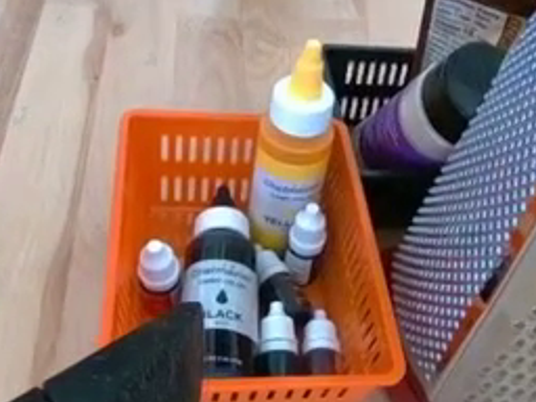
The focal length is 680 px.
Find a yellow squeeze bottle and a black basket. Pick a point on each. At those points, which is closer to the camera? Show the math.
Yellow squeeze bottle: at (289, 137), depth ≈ 29.7 cm
Black basket: at (369, 72), depth ≈ 41.2 cm
Depths: 29.7 < 41.2
Closer to the camera: yellow squeeze bottle
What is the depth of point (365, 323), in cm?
28.8
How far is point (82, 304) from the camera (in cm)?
31.9
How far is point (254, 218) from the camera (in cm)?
33.9
